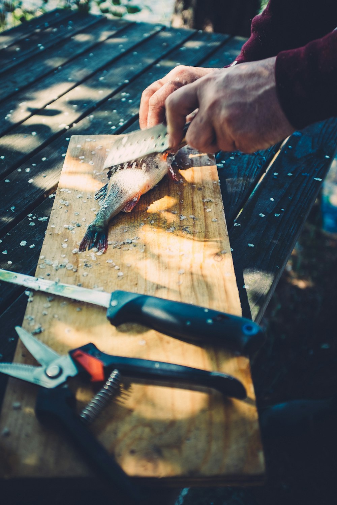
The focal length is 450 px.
camera range to the hand tool at (140, 145) = 44.5 cm
distance the red plastic grip at (90, 365) to the fish at (125, 193) = 19.6 cm
more remote of the red plastic grip and the fish = the fish
3D distance between the black tool handle at (156, 371) and the hand tool at (140, 145) = 23.0 cm
the black tool handle at (156, 371) camera range = 31.2 cm
